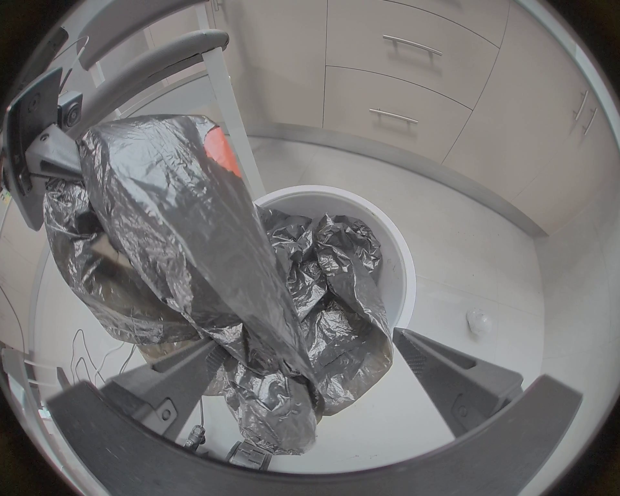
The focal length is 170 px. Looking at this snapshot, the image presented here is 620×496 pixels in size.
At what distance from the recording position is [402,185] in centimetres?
56.3

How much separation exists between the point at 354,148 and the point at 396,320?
2.249ft

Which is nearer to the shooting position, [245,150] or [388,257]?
[388,257]

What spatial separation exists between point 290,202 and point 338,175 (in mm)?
430

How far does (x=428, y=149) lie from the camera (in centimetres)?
44.7

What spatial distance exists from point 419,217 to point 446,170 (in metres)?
0.260

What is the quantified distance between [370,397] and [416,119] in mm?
771

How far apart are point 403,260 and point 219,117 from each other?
0.884 metres

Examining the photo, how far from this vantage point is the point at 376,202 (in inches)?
20.64

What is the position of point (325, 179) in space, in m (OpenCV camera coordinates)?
(0.057, -0.244, 0.568)

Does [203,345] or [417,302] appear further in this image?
[417,302]

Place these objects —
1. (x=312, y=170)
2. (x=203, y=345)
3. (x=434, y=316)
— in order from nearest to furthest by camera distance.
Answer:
(x=203, y=345) → (x=434, y=316) → (x=312, y=170)

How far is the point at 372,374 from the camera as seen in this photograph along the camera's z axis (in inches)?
4.38

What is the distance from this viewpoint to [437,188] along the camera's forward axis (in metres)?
0.566

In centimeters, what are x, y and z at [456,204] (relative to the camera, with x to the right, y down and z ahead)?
(59.6, -17.7, 53.2)

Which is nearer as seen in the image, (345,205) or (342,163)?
(345,205)

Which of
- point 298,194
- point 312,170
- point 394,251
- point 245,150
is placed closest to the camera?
point 394,251

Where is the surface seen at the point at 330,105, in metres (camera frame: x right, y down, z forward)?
(0.069, -0.474, 0.450)

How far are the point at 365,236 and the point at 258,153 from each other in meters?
0.652

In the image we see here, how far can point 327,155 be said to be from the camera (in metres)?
0.631

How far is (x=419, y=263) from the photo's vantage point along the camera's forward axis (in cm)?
43.1

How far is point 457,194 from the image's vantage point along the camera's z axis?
21.96 inches

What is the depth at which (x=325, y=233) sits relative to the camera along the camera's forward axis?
18.3 cm
